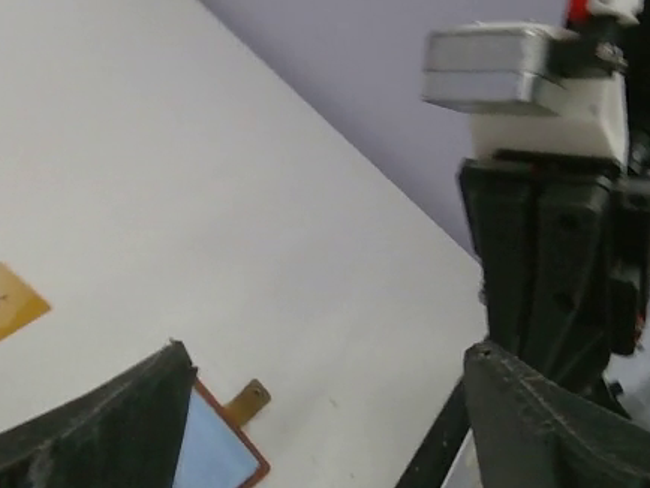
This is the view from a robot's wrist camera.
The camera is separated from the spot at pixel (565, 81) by 0.187 m.
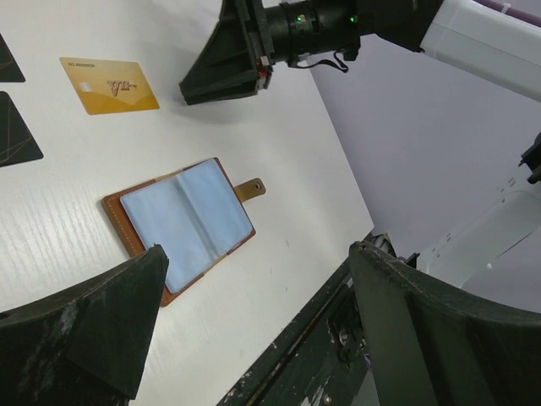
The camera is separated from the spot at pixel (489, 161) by 0.679 m.
